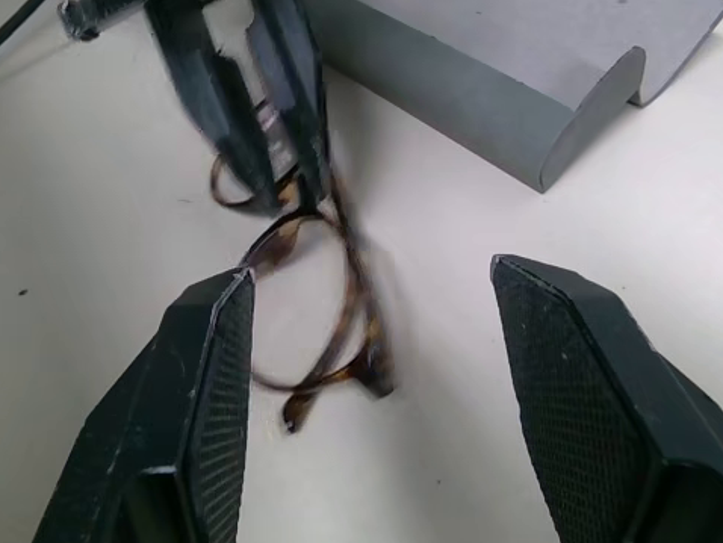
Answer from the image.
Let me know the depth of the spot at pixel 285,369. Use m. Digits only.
0.170
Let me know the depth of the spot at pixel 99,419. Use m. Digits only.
0.064
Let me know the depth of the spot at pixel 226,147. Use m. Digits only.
0.165
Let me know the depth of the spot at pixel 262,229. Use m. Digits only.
0.197
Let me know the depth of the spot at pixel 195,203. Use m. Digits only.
0.204
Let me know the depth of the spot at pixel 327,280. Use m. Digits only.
0.186
